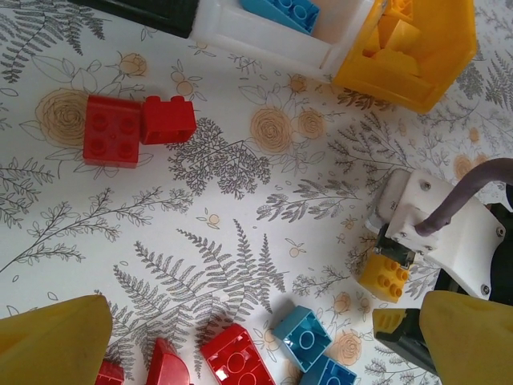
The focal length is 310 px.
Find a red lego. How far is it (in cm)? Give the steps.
Pixel: (168, 120)
Endpoints: (143, 120), (195, 120)
Apparent span = 195 - 143 = 52 px
Real span: about 3.2 cm
Distance = focal length * real span / apparent span = 310 * 3.2 / 52 = 19.1 cm
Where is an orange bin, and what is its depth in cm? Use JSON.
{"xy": [428, 40], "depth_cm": 31.3}
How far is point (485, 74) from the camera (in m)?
0.424
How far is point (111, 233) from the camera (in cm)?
20.4
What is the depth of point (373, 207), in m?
0.203
